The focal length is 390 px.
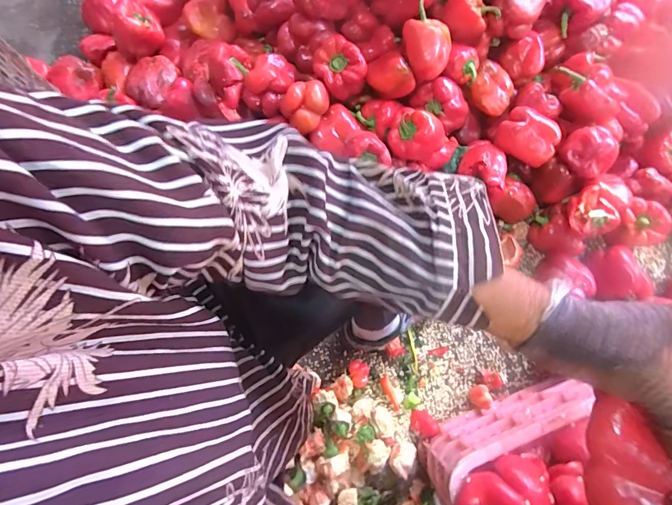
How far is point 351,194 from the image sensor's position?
269 mm

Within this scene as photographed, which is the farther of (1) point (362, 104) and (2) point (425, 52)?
(1) point (362, 104)

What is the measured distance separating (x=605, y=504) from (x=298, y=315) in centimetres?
25.7

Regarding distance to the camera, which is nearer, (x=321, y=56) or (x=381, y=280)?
(x=381, y=280)

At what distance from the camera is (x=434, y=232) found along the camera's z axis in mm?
261

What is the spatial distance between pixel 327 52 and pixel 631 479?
746 millimetres

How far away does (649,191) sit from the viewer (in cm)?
76.9

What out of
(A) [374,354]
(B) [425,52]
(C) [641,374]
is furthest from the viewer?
(A) [374,354]

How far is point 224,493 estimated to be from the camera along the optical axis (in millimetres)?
211

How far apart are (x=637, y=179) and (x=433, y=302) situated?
0.78 meters

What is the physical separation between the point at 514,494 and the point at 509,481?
0.01 metres

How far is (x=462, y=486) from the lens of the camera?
43.2cm

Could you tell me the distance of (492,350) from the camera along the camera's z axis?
76.3cm

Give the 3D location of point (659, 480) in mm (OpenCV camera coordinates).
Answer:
(188, 132, 225)

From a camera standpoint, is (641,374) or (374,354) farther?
(374,354)

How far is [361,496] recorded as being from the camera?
665 millimetres

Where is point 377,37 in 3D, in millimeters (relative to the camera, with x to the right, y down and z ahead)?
(82, -425, 758)

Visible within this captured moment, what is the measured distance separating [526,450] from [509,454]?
3.4 cm

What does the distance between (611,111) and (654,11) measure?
20.68 inches

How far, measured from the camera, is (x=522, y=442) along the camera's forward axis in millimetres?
446

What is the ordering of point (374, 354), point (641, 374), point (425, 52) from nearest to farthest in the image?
point (641, 374)
point (425, 52)
point (374, 354)

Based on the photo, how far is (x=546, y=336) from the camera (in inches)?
9.62

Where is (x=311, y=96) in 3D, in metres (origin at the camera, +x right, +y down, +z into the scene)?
(-0.046, -0.290, 0.715)
